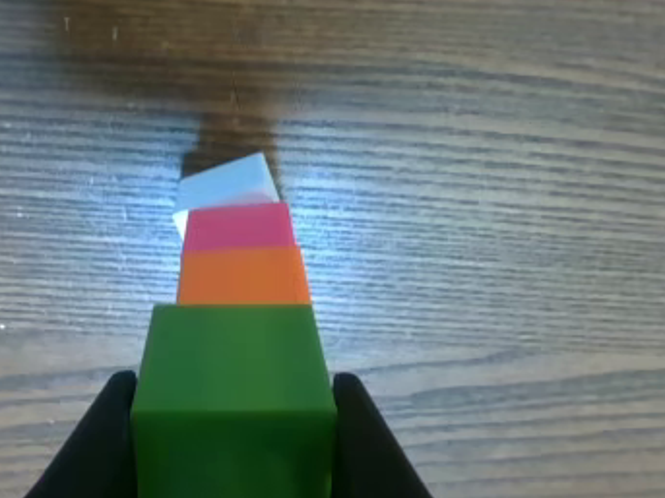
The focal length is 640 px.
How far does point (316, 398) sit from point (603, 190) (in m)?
0.150

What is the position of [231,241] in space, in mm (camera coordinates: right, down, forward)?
(-21, -2, 130)

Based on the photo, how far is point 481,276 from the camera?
209mm

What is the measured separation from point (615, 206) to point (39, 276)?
6.95 inches

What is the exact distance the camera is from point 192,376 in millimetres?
85

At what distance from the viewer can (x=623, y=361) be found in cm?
23.2

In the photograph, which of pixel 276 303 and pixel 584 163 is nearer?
pixel 276 303

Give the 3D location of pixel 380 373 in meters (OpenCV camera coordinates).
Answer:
(0.015, 0.041, 0.221)

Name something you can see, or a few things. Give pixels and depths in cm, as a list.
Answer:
- white cube (231, 183): 16.5 cm
- green cube (231, 386): 8.3 cm
- pink cube (235, 225): 13.7 cm
- orange cube (241, 274): 11.9 cm

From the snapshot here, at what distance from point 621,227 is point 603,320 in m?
0.033

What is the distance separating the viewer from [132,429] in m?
0.077

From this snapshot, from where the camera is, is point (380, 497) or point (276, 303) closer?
point (380, 497)

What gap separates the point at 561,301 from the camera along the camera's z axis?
218mm

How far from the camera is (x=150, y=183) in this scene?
0.588 ft

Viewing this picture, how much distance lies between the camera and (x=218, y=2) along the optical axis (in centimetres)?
16.1

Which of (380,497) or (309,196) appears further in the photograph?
(309,196)

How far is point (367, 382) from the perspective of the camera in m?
0.222

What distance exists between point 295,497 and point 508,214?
0.484 ft
